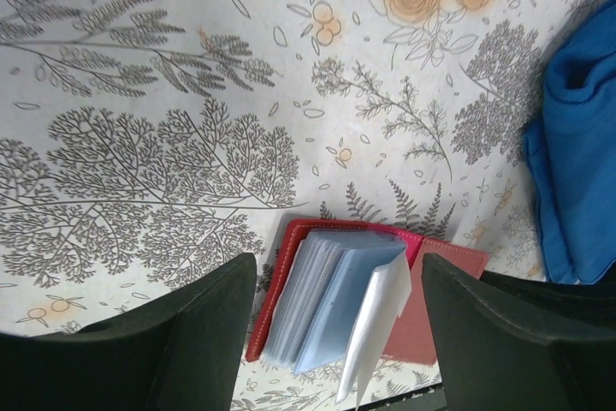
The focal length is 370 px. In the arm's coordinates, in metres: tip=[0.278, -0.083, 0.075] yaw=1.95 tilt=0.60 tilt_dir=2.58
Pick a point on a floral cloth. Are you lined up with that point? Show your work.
Floral cloth: at (188, 122)
Going straight down, the gripper lands at: (283, 190)
Offset right in the image: about -0.040 m
Offset up in the image: about 0.044 m
Image right, in the arm's axes = (cos(yaw), sin(yaw)) = (cos(1.95), sin(1.95)) = (-0.370, 0.929)
Image up, in the arm's axes = (-sin(yaw), cos(yaw)) = (-0.929, -0.370)
Move = offset right * image right + offset up * image up = -0.040 * (-0.370, 0.929) + 0.044 * (-0.929, -0.370) = (-0.026, -0.053) m
New position = tip + move = (0.278, -0.083) + (-0.026, -0.053) = (0.252, -0.136) m
Length of the move = sqrt((-0.026)^2 + (-0.053)^2) = 0.059 m
Lined up (within 0.02 m)? 0.059 >= 0.02, so no
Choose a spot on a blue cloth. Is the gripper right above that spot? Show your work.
Blue cloth: at (614, 137)
Going straight down, the gripper lands at: (283, 190)
Offset right in the image: about 0.250 m
Offset up in the image: about 0.001 m
Image right, in the arm's axes = (cos(yaw), sin(yaw)) = (cos(1.95), sin(1.95)) = (-0.370, 0.929)
Image up, in the arm's axes = (-sin(yaw), cos(yaw)) = (-0.929, -0.370)
Move = offset right * image right + offset up * image up = 0.250 * (-0.370, 0.929) + 0.001 * (-0.929, -0.370) = (-0.093, 0.232) m
New position = tip + move = (0.278, -0.083) + (-0.093, 0.232) = (0.185, 0.149) m
Length of the move = sqrt((-0.093)^2 + 0.232^2) = 0.250 m
Lined up (within 0.02 m)? 0.250 >= 0.02, so no
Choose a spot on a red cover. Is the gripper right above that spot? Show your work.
Red cover: at (411, 344)
Going straight down, the gripper lands at: (283, 190)
Offset right in the image: about 0.082 m
Offset up in the image: about -0.143 m
Image right, in the arm's axes = (cos(yaw), sin(yaw)) = (cos(1.95), sin(1.95)) = (-0.370, 0.929)
Image up, in the arm's axes = (-sin(yaw), cos(yaw)) = (-0.929, -0.370)
Move = offset right * image right + offset up * image up = 0.082 * (-0.370, 0.929) + (-0.143) * (-0.929, -0.370) = (0.103, 0.129) m
New position = tip + move = (0.278, -0.083) + (0.103, 0.129) = (0.381, 0.046) m
Length of the move = sqrt(0.103^2 + 0.129^2) = 0.165 m
Lined up (within 0.02 m)? 0.165 >= 0.02, so no
